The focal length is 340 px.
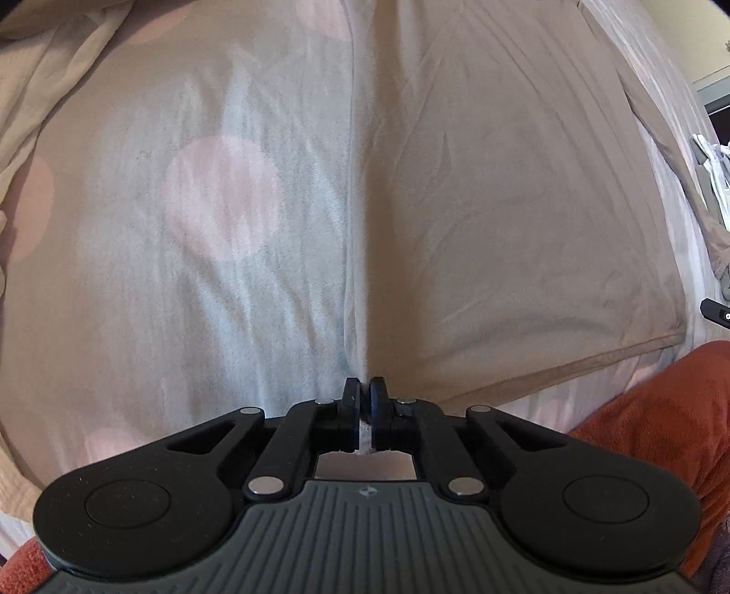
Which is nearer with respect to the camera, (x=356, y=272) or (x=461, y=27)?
(x=356, y=272)

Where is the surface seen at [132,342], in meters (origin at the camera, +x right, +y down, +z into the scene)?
(-0.124, 0.020, 0.149)

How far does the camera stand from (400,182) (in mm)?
189

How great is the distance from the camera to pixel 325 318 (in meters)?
0.175

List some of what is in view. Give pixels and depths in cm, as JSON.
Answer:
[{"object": "shirt", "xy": [524, 205], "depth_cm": 21.1}]

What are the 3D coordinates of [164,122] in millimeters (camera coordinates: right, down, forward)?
(-120, -109, 155)

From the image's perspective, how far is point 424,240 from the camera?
0.616 ft

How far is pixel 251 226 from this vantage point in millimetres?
168

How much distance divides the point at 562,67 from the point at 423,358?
332 millimetres

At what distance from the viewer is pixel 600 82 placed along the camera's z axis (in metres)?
0.266

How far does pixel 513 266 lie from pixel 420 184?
0.080m

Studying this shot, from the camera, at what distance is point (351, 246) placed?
17.8 cm

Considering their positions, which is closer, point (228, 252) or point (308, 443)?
point (308, 443)

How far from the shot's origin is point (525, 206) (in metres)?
0.211

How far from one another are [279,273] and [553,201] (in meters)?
0.200

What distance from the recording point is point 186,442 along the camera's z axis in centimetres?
7.3

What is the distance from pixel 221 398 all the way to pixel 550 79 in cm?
37.1

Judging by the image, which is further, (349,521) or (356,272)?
(356,272)
